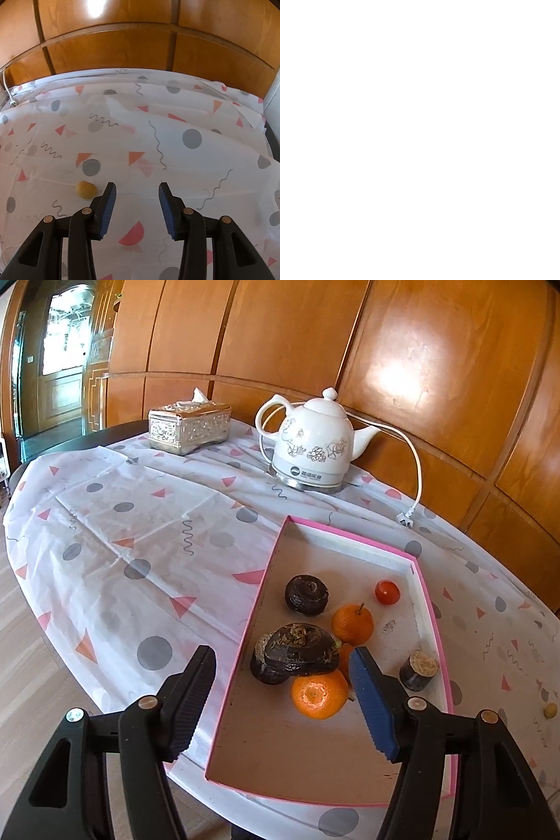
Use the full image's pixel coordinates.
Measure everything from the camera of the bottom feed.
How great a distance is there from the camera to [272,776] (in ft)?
0.44

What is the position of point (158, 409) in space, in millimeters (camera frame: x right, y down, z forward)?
(-265, -336, 472)

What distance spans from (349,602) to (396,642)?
0.07m

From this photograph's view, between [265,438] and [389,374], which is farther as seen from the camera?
[265,438]

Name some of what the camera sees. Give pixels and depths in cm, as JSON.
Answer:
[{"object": "pink-edged tray", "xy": [422, 592], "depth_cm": 29.0}, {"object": "small red tomato", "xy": [387, 592], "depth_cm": 28.2}, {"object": "silver tissue box", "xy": [189, 426], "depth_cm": 48.5}, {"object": "white electric kettle", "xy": [312, 442], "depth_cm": 42.7}, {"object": "counter", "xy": [120, 539], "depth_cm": 28.2}]

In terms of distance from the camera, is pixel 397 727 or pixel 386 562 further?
pixel 386 562

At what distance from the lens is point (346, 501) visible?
1.594 feet

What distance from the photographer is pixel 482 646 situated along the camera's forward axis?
0.28 meters

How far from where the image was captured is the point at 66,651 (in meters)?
0.18

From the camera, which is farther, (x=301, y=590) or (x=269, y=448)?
(x=269, y=448)

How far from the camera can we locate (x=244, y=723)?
0.16 meters

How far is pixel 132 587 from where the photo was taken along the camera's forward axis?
0.764ft

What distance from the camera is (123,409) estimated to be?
35.41 inches

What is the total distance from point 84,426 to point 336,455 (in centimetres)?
281.0

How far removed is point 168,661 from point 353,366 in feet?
2.06

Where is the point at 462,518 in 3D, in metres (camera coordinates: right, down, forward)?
(0.405, -0.101, 0.487)

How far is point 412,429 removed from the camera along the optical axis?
1.519 feet

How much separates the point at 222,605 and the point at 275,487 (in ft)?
0.85
